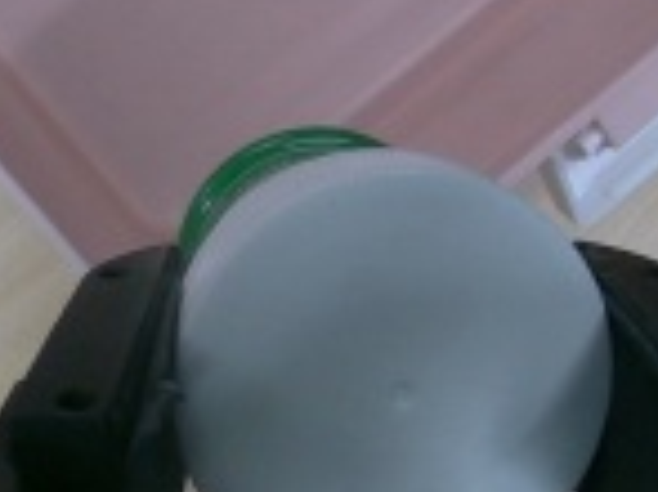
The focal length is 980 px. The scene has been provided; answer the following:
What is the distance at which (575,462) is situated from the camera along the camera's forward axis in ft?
0.304

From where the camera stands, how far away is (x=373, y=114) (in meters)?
0.303

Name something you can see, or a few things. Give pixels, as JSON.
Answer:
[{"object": "green band", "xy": [261, 167]}]

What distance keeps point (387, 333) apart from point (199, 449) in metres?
0.020

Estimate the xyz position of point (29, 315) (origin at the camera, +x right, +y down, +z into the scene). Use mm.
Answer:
(-92, 21, 293)

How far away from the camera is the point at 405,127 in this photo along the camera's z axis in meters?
0.286

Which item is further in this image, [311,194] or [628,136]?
[628,136]

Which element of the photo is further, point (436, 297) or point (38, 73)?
point (38, 73)

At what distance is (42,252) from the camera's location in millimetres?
290

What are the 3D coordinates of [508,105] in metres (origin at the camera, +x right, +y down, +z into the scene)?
(0.040, -0.032, 0.225)

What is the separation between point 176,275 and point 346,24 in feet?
0.676

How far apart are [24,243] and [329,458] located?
0.723 feet

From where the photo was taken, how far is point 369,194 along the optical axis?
0.287 ft

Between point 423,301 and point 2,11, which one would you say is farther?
point 2,11

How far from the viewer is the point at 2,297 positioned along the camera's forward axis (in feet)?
0.951

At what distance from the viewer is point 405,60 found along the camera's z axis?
0.306 meters

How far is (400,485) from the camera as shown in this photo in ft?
0.296

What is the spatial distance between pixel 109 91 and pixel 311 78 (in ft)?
0.201
